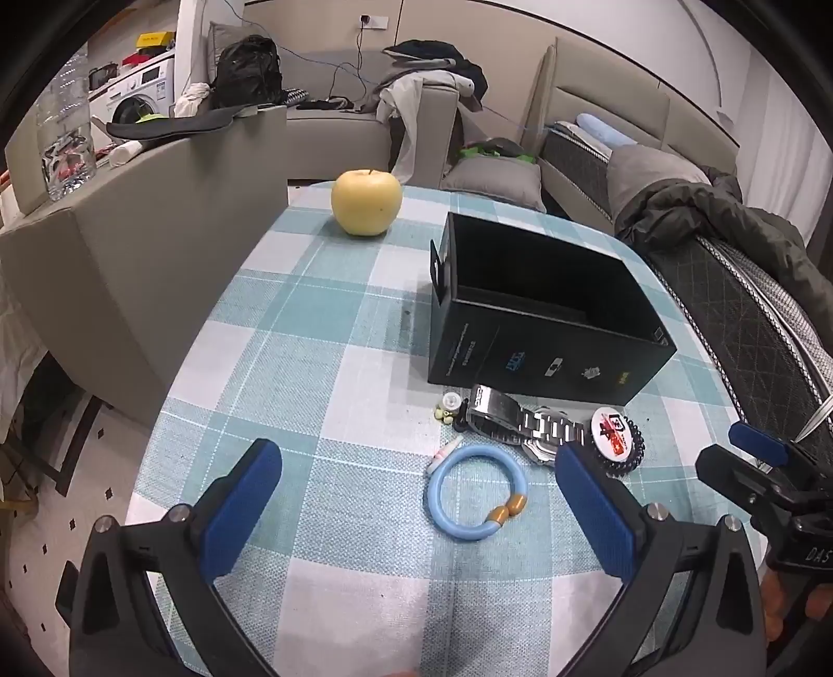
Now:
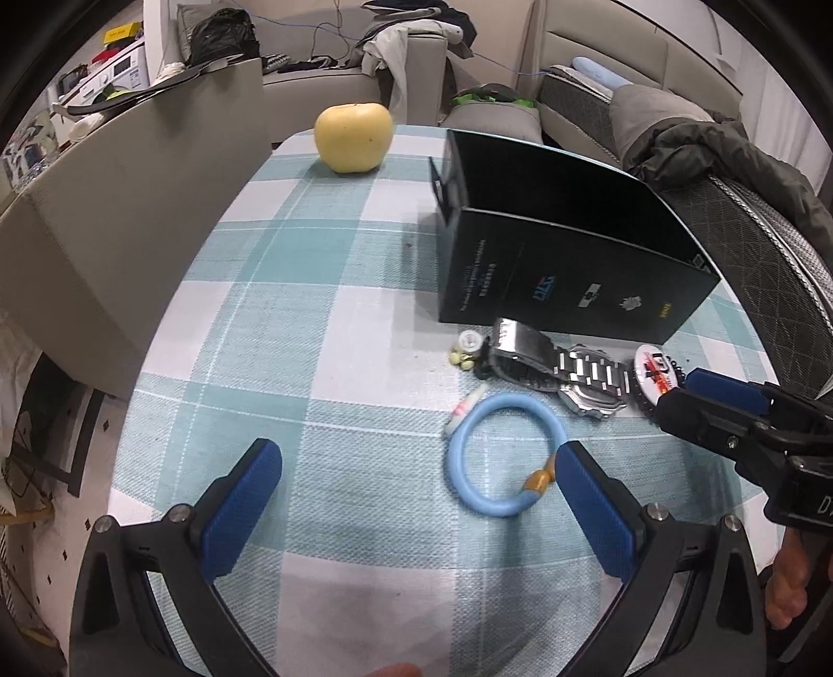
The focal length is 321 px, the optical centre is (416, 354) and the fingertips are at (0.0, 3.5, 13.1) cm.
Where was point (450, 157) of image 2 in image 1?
[447, 240]
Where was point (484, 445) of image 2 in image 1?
[457, 484]
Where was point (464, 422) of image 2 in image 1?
[442, 464]
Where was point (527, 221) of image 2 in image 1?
[503, 311]
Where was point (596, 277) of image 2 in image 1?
[561, 352]
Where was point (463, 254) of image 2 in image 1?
[450, 335]
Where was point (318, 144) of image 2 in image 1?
[334, 206]
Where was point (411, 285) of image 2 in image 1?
[407, 349]
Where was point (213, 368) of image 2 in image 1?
[236, 403]
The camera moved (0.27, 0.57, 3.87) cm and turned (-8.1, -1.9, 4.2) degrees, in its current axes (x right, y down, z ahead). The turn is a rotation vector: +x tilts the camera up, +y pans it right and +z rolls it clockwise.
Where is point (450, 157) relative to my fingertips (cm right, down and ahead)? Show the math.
Same point in image 1: (447, 240)
Lens distortion: too large to triangulate
Depth ≈ 15.8 cm
Right of the camera ≈ 1.9 cm
Down from the camera ≈ -11.3 cm
Offset = (right, down, depth) - fingertips = (1.9, -11.3, 15.8) - (0.0, 3.5, 13.1) = (1.9, -14.8, 2.7) cm
Would closing now pinch that exact spot? no
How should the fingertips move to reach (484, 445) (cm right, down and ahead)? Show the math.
Same point in image 1: (457, 484)
Lens distortion: too large to triangulate
Depth ≈ 13.8 cm
Right of the camera ≈ 3.1 cm
Down from the camera ≈ 4.1 cm
Offset = (right, down, depth) - fingertips = (3.1, 4.1, 13.8) - (0.0, 3.5, 13.1) = (3.1, 0.6, 0.7) cm
Would closing now pinch that exact spot? maybe
